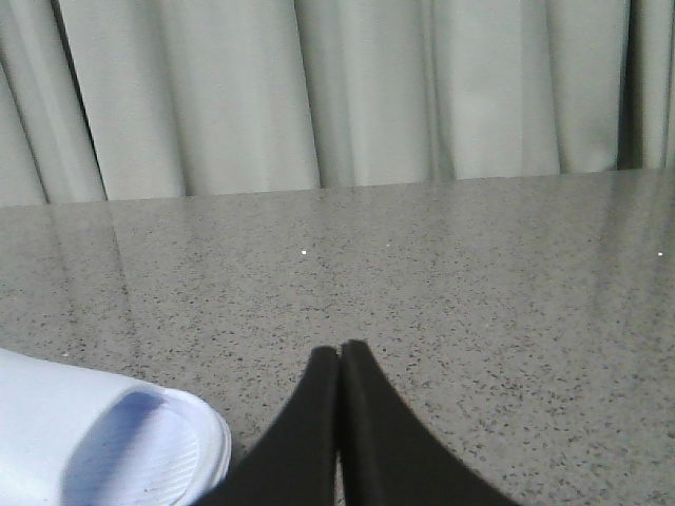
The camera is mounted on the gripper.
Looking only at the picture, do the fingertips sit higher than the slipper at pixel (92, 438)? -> Yes
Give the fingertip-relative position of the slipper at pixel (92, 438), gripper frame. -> Left by 0.093 m, down by 0.066 m, forward by 0.059 m
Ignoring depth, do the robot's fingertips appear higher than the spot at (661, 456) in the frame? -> Yes
